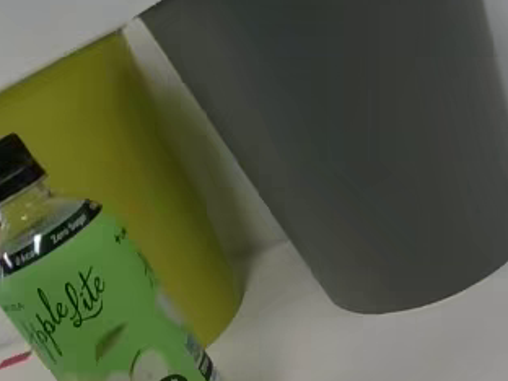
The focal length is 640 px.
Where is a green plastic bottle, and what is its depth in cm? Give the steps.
Pixel: (77, 285)
Endpoints: (53, 372), (165, 297)
Size in the image = sqrt((165 - 53)**2 + (372 - 297)**2) = 135 px
True size ~ 5.8 cm
Distance from the camera = focal length * true size / size in the image = 640 * 5.8 / 135 = 27.5 cm
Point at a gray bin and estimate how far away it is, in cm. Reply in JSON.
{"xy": [362, 75], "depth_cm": 33.0}
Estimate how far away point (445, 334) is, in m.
0.369
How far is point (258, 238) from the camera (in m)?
0.608
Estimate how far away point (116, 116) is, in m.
0.424
